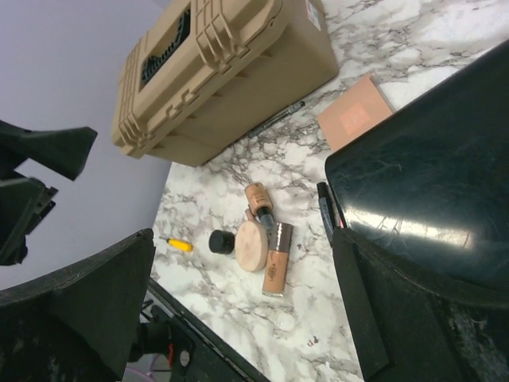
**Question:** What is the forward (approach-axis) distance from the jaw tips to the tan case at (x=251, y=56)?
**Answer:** Around 33.9 cm.

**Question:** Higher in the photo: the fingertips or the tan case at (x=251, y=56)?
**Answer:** The tan case at (x=251, y=56).

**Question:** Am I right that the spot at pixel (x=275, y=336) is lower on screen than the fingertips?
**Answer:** Yes.

